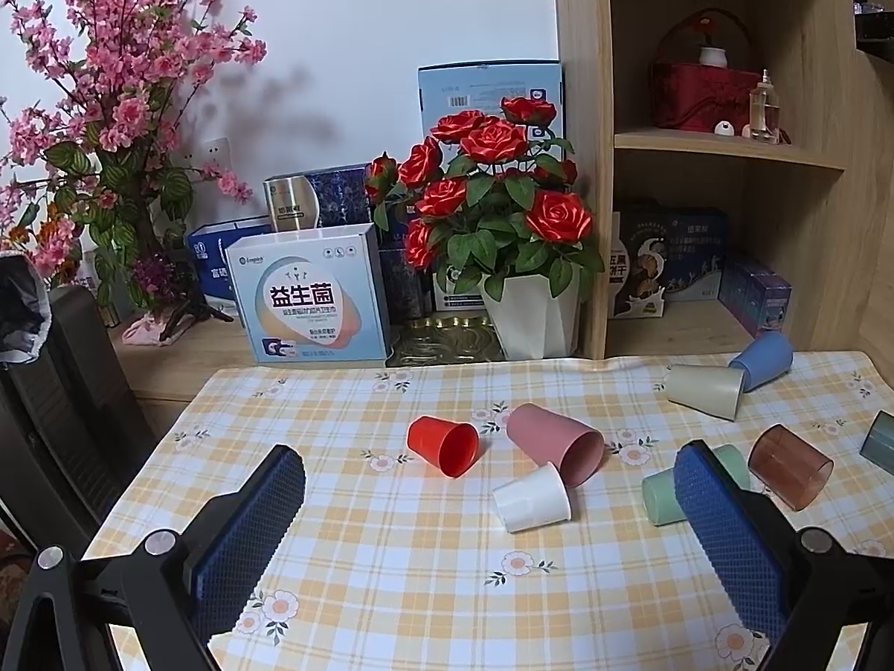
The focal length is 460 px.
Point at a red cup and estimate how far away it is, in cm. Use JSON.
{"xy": [443, 445], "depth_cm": 48.5}
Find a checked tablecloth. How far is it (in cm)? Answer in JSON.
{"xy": [416, 624], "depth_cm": 33.6}
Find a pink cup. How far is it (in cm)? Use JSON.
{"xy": [557, 442], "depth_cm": 46.8}
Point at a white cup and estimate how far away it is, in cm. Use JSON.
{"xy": [532, 499], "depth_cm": 41.9}
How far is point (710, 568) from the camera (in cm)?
36.0
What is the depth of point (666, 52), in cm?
73.3
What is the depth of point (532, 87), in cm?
77.1
